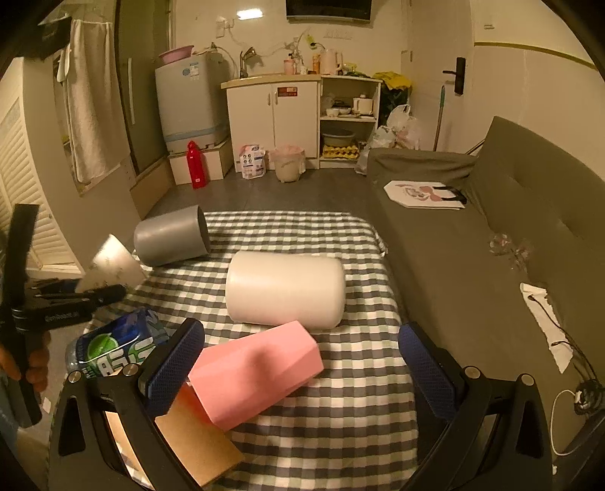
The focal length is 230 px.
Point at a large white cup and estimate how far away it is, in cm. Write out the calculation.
Position in the image: (286, 291)
Endpoints: (225, 287), (345, 294)
Apparent size = √((345 − 225)² + (294 − 287)²) = 120 px
Actual size ≈ 10.2 cm
Distance = focal length × actual size ÷ apparent size = 230 × 10.2 ÷ 120 = 19.6 cm
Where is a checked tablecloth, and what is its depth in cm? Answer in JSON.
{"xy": [295, 226], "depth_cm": 36.3}
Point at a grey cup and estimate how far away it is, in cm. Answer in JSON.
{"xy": [172, 240], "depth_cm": 26.6}
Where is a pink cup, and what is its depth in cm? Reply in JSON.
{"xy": [257, 373], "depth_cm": 14.2}
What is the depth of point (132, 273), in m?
0.203
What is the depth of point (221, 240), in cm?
34.1
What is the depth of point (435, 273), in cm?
55.3
